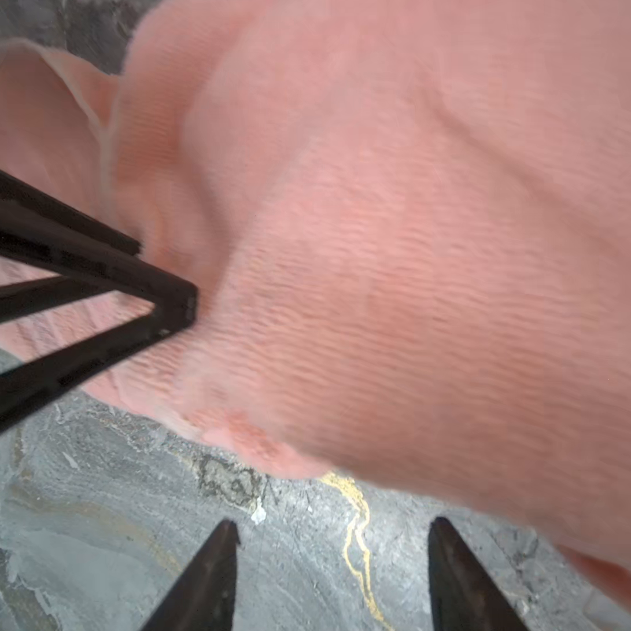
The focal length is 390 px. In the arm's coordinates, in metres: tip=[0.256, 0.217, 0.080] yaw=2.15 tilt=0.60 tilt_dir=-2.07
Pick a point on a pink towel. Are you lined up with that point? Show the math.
Pink towel: at (437, 163)
Spot straight below the gripper: (380, 460)
Error right in the image ≈ 0.026 m
Error up in the image ≈ 0.091 m
Image right, in the arm's axes = (cos(yaw), sin(yaw)) = (cos(2.15), sin(2.15)) = (-0.547, 0.837)
Image up, in the arm's axes = (-sin(yaw), cos(yaw)) = (-0.837, -0.547)
Move = error right × image right + error up × image up = 0.026 × (-0.547, 0.837) + 0.091 × (-0.837, -0.547) = (-0.090, -0.028) m
Target = tip + move = (0.256, 0.217) + (-0.090, -0.028) = (0.166, 0.189) m
Distance to move = √((-0.090)² + (-0.028)²) = 0.094 m
Lined up (within 0.02 m)? 0.094 ≥ 0.02, so no
